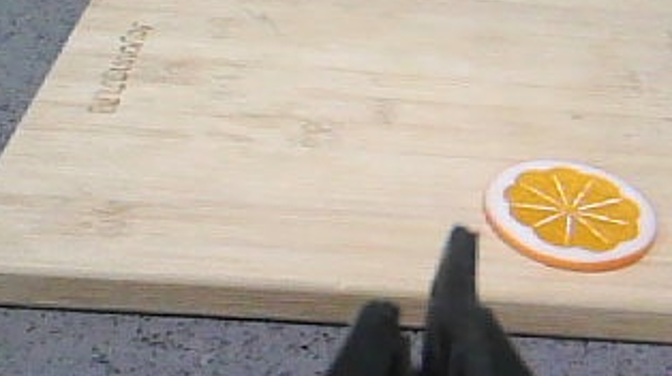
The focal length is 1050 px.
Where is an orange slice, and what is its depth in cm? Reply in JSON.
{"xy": [566, 212], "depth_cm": 35.4}
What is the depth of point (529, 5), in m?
0.49
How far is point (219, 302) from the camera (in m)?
0.32
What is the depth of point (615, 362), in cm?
32.6
